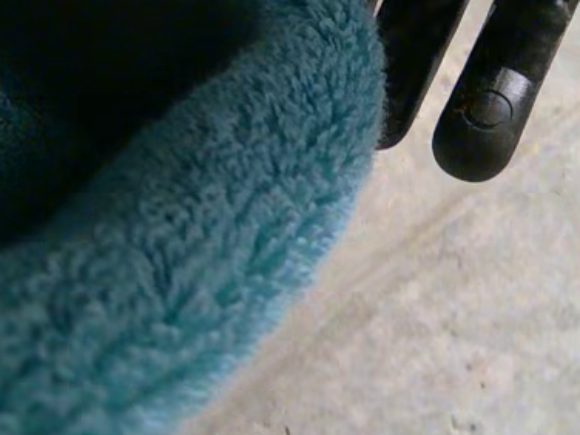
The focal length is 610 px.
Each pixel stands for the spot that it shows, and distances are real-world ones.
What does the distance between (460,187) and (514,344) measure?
0.626ft

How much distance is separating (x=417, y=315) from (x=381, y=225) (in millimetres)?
113

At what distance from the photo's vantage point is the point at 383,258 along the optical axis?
70.7 centimetres

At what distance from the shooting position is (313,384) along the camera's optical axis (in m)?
0.657

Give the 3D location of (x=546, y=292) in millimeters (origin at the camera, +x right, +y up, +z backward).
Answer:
(276, -79, -662)

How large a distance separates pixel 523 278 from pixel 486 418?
0.155m

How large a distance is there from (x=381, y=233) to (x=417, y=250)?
0.045m

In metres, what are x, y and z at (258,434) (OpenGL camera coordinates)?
(-0.032, -0.221, -0.644)

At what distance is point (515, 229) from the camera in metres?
0.698

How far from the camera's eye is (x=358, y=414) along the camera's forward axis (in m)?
0.638

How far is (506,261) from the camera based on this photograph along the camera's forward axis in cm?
68.4

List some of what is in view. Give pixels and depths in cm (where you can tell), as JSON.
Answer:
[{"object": "towel", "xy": [107, 259]}, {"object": "floor", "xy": [569, 340], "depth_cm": 63.8}]

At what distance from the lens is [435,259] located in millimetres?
697

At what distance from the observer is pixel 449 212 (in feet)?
2.358

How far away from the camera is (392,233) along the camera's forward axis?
718 mm
